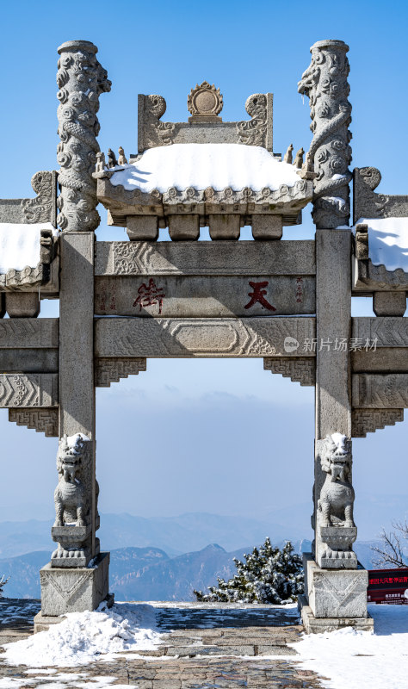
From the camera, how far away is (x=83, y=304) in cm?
895

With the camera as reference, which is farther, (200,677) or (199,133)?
(199,133)

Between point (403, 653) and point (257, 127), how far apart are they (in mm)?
5910

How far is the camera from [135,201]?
8.62 m

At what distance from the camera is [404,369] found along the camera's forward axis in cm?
894

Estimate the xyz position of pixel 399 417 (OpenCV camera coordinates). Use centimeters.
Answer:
(215, 80, 894)

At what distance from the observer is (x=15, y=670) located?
7410 mm

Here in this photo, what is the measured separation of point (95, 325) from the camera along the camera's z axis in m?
8.98

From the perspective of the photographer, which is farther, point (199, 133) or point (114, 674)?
point (199, 133)

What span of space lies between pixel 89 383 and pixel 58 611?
7.95 feet

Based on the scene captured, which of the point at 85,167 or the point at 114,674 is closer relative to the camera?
the point at 114,674

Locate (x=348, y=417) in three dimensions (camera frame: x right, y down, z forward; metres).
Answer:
(1.57, 0.79, 8.82)

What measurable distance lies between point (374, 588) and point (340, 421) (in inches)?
139

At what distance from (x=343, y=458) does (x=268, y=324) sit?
1.64 meters

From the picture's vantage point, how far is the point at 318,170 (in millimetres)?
9164

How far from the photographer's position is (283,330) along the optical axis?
886 centimetres

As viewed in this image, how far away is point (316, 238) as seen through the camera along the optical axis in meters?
8.95

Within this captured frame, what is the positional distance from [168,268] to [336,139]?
242cm

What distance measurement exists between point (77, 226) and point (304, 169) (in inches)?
102

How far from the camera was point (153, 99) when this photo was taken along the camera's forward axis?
9586 millimetres

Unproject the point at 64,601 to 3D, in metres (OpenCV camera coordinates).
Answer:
(-1.48, 2.71, 8.58)
